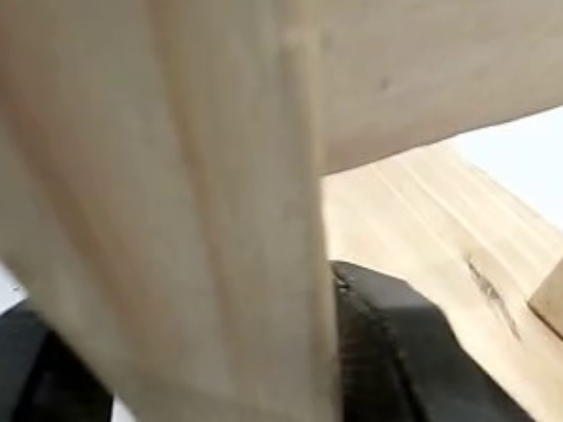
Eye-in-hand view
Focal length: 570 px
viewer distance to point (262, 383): 6.4 cm.
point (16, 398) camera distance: 5.7 cm.
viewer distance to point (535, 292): 19.9 cm.
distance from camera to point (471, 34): 6.2 cm.
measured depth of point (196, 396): 6.2 cm.
